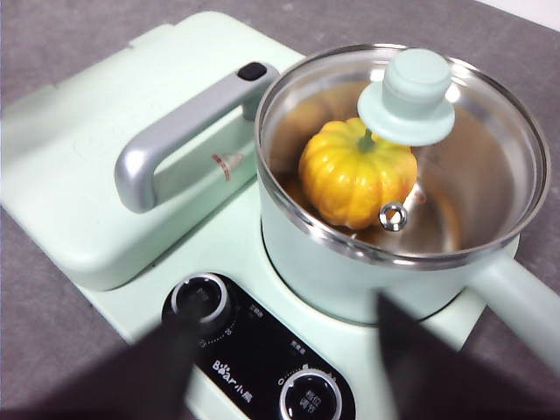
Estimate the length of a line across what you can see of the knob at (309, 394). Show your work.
True size ≈ 3.1 cm
Opposite edges: (281, 394), (340, 394)
Apparent size = 340 − 281 = 59 px
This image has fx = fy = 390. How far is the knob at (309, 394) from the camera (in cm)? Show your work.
Depth = focal length × true size ÷ apparent size = 390 × 3.1 ÷ 59 = 20.5 cm
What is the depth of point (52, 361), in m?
0.28
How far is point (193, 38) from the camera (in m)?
0.36
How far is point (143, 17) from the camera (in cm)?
54.2
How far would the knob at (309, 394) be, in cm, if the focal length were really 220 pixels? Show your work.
Depth = focal length × true size ÷ apparent size = 220 × 3.1 ÷ 59 = 11.6 cm
